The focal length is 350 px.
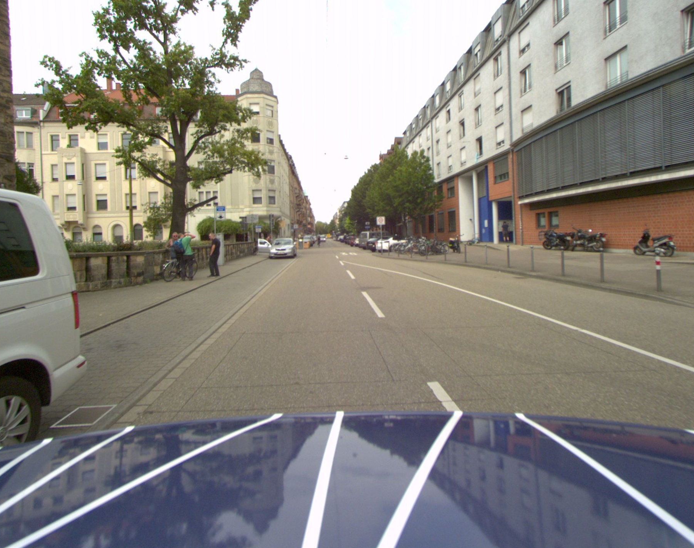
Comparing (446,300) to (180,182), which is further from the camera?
(180,182)

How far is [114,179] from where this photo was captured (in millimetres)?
39886

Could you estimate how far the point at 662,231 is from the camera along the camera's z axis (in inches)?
577

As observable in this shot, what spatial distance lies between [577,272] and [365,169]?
5301 centimetres

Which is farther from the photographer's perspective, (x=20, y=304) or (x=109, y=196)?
(x=109, y=196)

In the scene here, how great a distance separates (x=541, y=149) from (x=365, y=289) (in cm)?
1704

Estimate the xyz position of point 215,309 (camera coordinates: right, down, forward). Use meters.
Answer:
(-3.06, 0.79, 8.22)

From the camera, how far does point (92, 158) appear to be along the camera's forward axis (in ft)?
130

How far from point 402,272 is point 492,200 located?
2050 cm

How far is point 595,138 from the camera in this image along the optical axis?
16302mm

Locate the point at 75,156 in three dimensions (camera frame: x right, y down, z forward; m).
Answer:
(-31.31, -13.58, 38.62)

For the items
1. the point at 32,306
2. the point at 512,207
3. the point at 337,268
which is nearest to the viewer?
the point at 32,306

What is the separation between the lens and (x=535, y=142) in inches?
831

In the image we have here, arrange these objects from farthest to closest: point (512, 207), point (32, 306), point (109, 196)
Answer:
1. point (109, 196)
2. point (512, 207)
3. point (32, 306)

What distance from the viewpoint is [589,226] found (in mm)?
18633

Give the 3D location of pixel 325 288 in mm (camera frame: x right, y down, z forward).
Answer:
(-681, 413, 11273)

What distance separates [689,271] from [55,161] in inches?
2143

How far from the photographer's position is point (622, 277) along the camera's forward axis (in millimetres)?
10277

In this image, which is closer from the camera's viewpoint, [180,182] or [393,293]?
[393,293]

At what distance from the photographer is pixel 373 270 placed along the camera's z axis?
49.4 ft

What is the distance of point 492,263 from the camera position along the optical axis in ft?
52.1

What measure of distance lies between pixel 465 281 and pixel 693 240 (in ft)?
32.3

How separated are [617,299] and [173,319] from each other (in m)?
9.88
